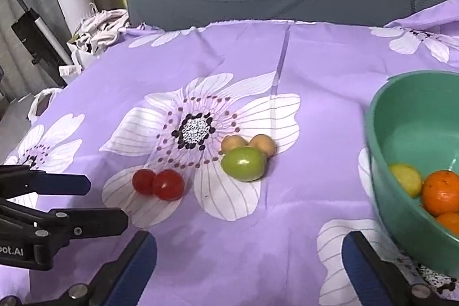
In the real world, how wide is the green fruit at (244, 162)? In mm, please. -> 43
How far does the green bowl lie from the point of view of this shot? In mm, please. -> 252
Where along the depth axis is the green fruit at (244, 162), counting from the camera? In mm, please. -> 255
